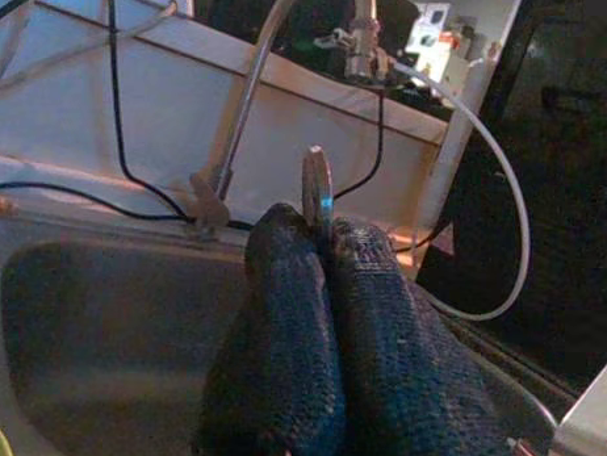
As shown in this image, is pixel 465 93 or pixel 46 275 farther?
pixel 465 93

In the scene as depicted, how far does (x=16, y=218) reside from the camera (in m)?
0.51

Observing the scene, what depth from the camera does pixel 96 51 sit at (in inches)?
22.36

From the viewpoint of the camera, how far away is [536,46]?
2.216ft

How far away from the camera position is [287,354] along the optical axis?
0.06m

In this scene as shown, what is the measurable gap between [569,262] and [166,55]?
516 mm

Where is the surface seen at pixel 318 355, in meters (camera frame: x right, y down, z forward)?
(0.002, 0.015, 0.063)

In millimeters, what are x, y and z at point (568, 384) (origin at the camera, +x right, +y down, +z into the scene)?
(277, 164, 581)

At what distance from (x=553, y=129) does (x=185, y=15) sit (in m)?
0.45

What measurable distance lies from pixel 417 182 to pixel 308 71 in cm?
31.0

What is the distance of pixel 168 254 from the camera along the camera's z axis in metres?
0.59

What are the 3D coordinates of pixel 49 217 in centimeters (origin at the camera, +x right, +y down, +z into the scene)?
(-26.3, -1.1, 53.5)

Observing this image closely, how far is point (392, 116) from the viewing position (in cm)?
79.1

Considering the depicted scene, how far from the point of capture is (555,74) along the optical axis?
25.78 inches

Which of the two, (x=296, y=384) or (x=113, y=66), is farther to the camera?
(x=113, y=66)

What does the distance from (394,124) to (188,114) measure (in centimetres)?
32.0

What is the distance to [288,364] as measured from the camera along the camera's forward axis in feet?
0.20

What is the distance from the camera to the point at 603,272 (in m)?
0.59

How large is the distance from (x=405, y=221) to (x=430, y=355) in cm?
86.8

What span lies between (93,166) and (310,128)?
0.974 ft

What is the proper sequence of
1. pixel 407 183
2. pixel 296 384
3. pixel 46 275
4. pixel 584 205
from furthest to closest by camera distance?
pixel 407 183
pixel 584 205
pixel 46 275
pixel 296 384

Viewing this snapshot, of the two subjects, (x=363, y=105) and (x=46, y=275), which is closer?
(x=46, y=275)

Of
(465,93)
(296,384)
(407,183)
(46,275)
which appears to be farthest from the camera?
(407,183)
